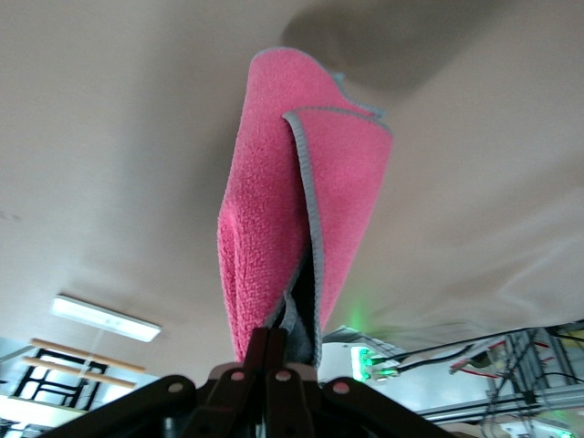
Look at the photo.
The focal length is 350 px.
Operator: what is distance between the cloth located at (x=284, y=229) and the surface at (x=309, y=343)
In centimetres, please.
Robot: 5.6 cm
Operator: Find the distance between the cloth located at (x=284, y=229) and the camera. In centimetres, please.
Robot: 17.9 cm
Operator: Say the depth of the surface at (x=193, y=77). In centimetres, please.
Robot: 35.0 cm
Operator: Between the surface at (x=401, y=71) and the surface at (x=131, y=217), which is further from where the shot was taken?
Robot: the surface at (x=131, y=217)
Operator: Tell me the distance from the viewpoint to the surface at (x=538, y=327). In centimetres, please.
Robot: 68.5 cm
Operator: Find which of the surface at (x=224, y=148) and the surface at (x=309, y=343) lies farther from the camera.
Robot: the surface at (x=224, y=148)
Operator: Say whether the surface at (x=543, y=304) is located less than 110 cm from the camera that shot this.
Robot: yes
